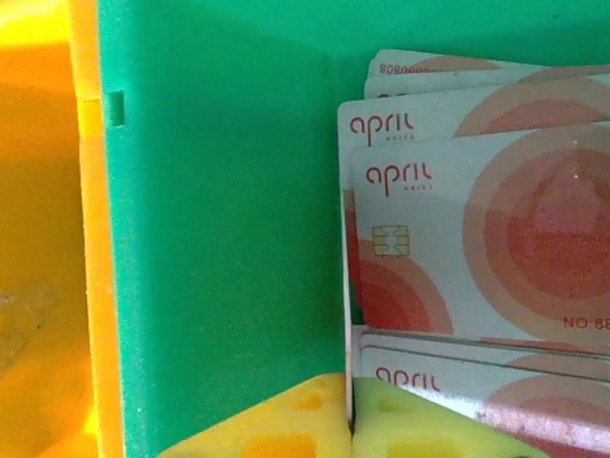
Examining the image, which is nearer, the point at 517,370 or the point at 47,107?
the point at 517,370

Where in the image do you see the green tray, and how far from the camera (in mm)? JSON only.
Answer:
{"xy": [232, 158], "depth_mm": 121}

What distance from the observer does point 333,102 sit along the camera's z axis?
151 mm

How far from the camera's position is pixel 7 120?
19.5 centimetres

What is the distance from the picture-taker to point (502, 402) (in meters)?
0.134

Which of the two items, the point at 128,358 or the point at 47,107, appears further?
the point at 47,107

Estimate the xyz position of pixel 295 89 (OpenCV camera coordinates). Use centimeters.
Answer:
(-0.2, -3.8, 13.7)

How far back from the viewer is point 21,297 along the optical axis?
0.204 metres

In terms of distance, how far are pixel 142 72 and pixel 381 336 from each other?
97mm

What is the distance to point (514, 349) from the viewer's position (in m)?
0.131

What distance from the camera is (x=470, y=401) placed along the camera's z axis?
13.9cm

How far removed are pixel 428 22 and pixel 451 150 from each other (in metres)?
0.033

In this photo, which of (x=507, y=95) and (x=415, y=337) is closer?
(x=507, y=95)

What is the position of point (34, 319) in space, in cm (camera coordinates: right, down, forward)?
(-10.5, 3.5, 20.8)

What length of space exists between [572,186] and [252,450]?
0.095m

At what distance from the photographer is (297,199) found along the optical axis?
143mm

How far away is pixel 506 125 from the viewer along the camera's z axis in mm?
126

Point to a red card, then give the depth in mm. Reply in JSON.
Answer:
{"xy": [524, 230], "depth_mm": 126}

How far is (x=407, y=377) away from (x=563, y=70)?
94 mm
